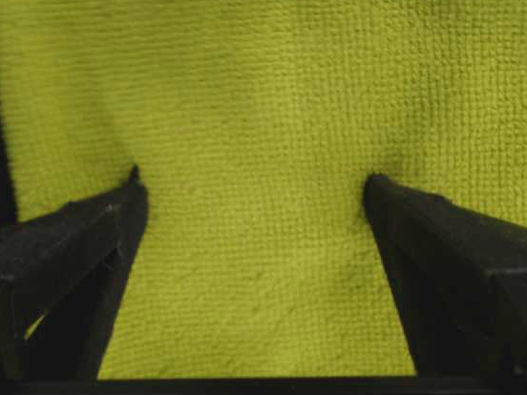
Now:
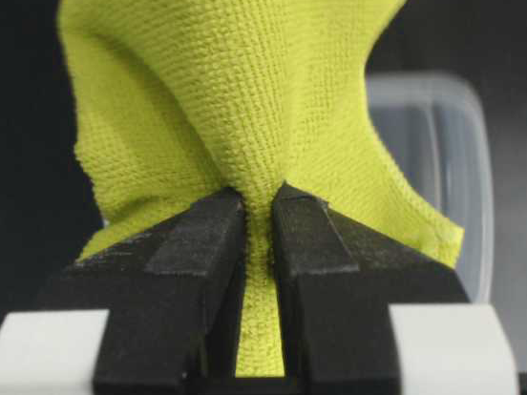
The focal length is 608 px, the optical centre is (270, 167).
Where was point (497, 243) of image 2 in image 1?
out of view
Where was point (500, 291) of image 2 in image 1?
out of view
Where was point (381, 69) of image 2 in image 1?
out of view
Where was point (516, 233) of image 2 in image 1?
out of view
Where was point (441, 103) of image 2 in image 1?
out of view
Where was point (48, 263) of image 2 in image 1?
out of view
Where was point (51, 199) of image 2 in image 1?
out of view
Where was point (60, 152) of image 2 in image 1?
out of view
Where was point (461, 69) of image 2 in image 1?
out of view
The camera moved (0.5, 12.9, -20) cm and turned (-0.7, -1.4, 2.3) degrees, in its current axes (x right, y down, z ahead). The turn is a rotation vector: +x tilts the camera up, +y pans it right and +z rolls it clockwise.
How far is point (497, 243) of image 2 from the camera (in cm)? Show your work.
Match in image 1: out of view, so can't triangulate
Estimated depth ≈ 39.3 cm
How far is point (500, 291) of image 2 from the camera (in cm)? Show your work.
Match in image 1: out of view, so can't triangulate
Estimated depth ≈ 40.5 cm
